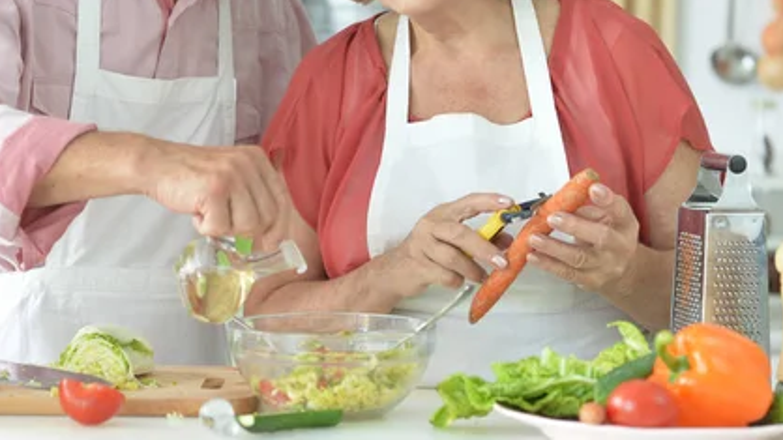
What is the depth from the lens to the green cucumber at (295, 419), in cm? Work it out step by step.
Opposite edges: (238, 424), (343, 417)
Real size parallel to the image plane ≈ 8.3 cm
Size in the image = √((343 − 238)² + (424 − 417)²) = 105 px
Focal length ≈ 2330 px
Distance from the camera = focal length × real size ÷ size in the image = 2330 × 8.3 ÷ 105 = 184.2 cm
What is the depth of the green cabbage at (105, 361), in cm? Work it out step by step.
Opposite edges: (69, 342), (152, 369)
Real size parallel to the image plane ≈ 7.5 cm
Size in the image = √((152 − 69)² + (369 − 342)²) = 87 px
Distance from the camera = focal length × real size ÷ size in the image = 2330 × 7.5 ÷ 87 = 200.9 cm
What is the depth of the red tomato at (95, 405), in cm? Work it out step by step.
Opposite edges: (58, 400), (124, 400)
Real size parallel to the image plane ≈ 5.2 cm
Size in the image = 124 − 58 = 66 px
Distance from the camera = focal length × real size ÷ size in the image = 2330 × 5.2 ÷ 66 = 183.6 cm
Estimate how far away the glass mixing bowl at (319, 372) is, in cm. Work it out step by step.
Opposite edges: (229, 346), (434, 346)
Real size parallel to the image plane ≈ 16.7 cm
Size in the image = 434 − 229 = 205 px
Distance from the camera = focal length × real size ÷ size in the image = 2330 × 16.7 ÷ 205 = 189.8 cm
